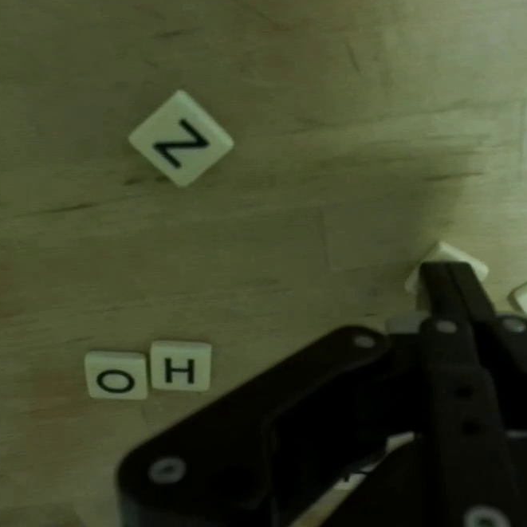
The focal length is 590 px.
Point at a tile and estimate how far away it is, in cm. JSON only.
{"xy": [178, 139], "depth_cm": 14.3}
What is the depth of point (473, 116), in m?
0.150
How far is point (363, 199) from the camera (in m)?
0.162
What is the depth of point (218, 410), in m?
0.098
